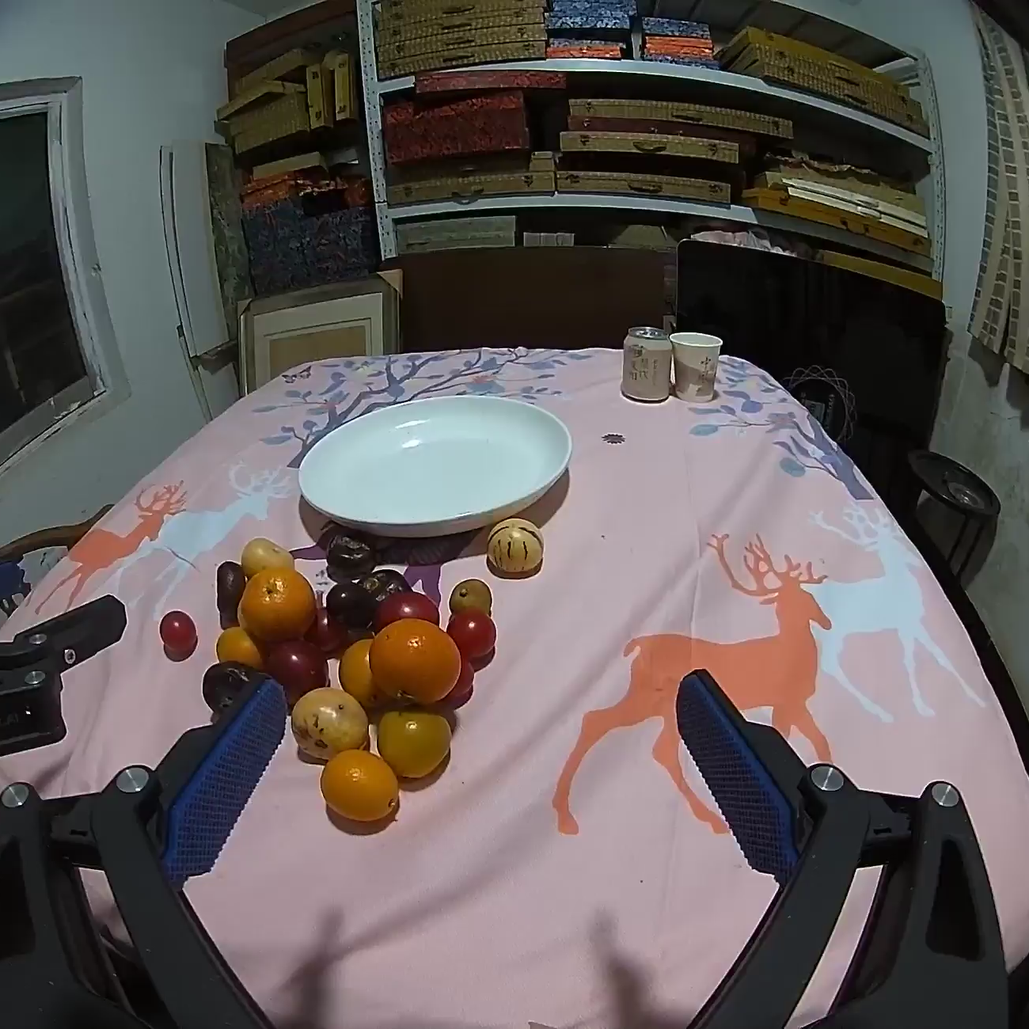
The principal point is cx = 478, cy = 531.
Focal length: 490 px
[request] Where is the paper cup located with respect to the camera? Answer as x, y, z in centimetres, with axes x right, y forward, z up.
[reply] (27.4, 54.8, 24.0)
